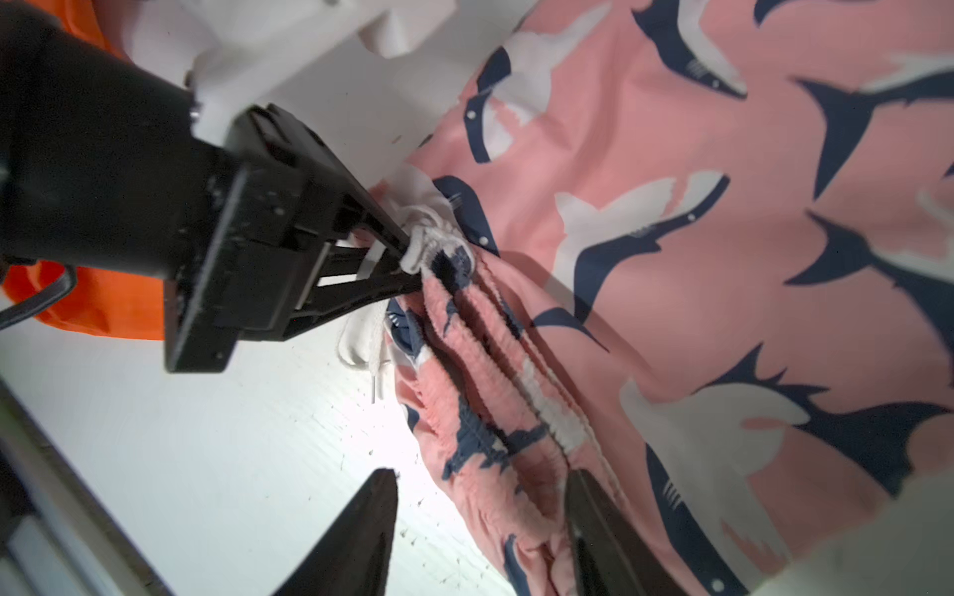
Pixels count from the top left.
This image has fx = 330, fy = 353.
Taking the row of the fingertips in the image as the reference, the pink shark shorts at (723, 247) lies above it.
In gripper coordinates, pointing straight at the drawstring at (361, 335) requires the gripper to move down.
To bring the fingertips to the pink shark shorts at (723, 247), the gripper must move 115 mm right, 36 mm up and 90 mm forward.
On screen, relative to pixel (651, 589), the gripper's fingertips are higher.
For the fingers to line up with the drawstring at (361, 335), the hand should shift 69 mm left.
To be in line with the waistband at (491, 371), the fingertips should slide 5 mm right.
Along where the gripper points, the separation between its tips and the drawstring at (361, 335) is 103 mm.
